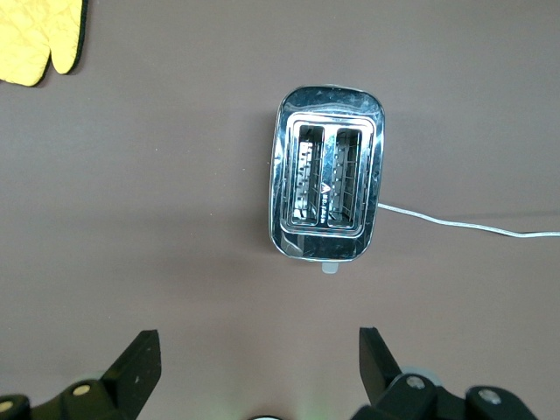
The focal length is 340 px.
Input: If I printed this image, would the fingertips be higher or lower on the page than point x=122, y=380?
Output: Higher.
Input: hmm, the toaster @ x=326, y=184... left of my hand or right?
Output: Right.
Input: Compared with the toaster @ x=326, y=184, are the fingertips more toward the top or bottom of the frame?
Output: Bottom.
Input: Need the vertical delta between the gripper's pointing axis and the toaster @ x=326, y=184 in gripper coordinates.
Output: Up: 2.4 in.
